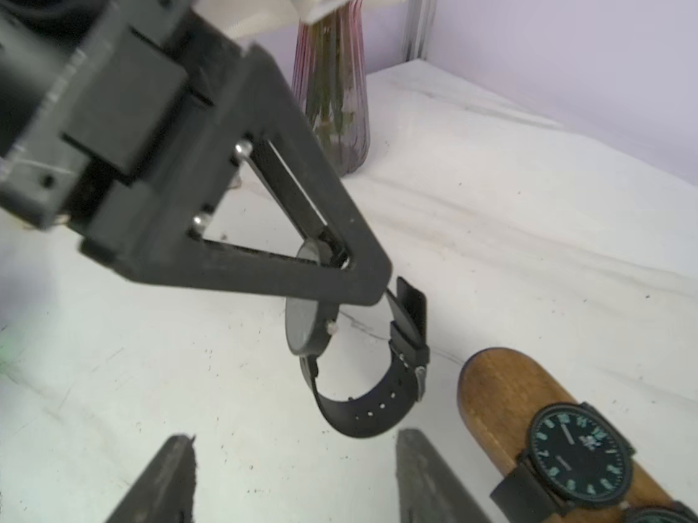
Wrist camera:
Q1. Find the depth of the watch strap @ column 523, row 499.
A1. 19 cm

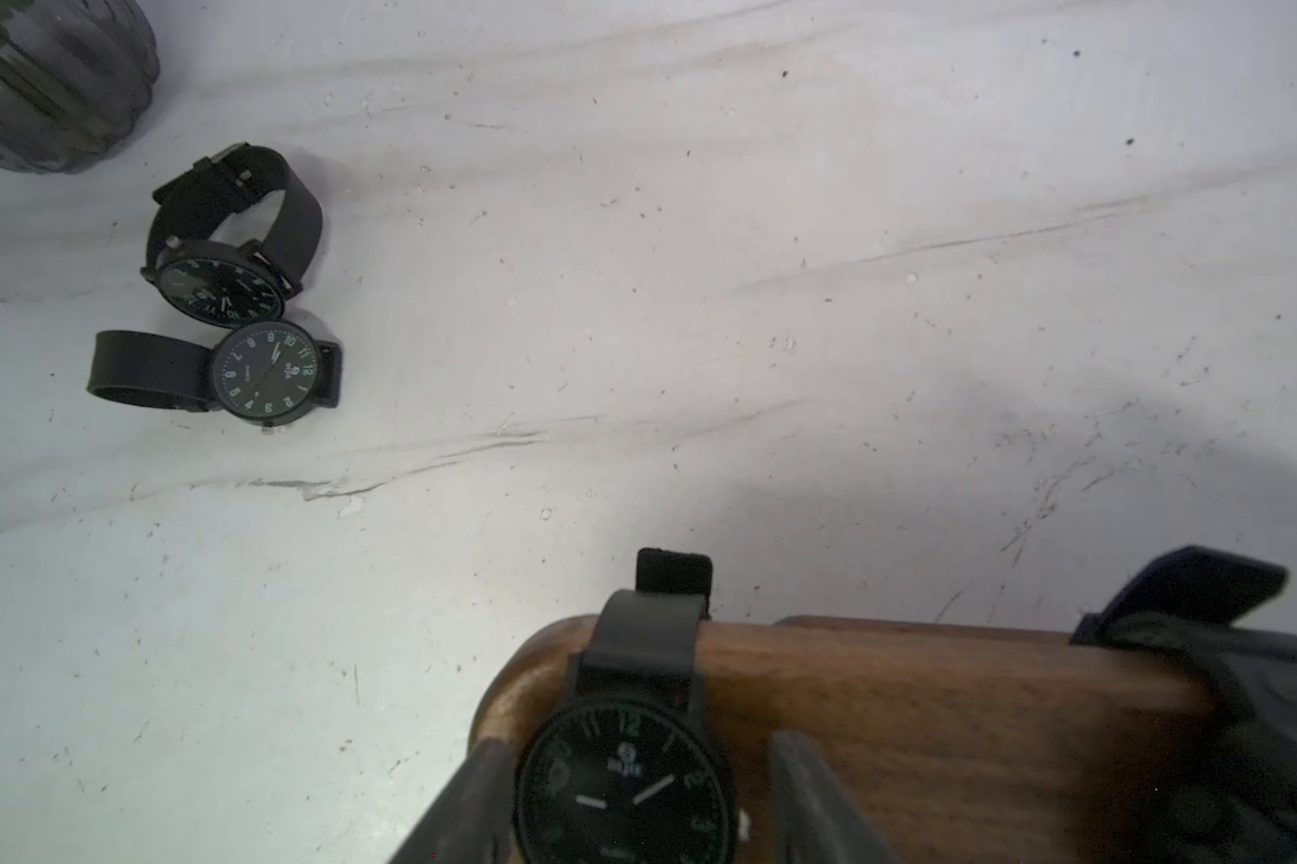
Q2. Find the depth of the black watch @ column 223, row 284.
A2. 20 cm

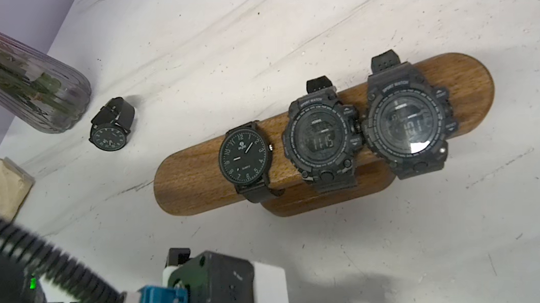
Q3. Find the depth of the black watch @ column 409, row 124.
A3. 20 cm

